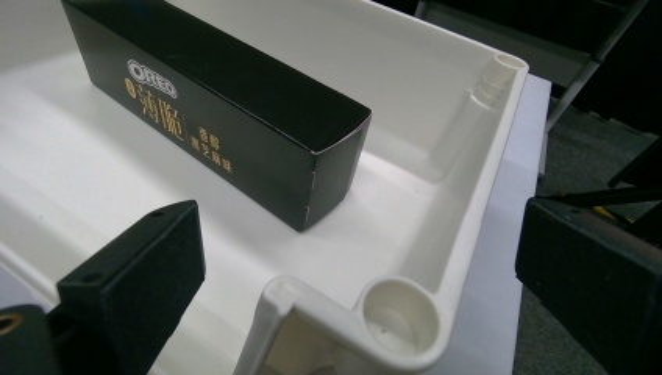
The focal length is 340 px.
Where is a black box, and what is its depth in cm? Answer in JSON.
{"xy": [269, 128], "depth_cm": 14.5}
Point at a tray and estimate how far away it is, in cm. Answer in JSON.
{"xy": [92, 171], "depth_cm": 18.1}
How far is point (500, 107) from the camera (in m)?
0.162
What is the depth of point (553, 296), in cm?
7.9
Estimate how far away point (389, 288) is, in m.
0.076
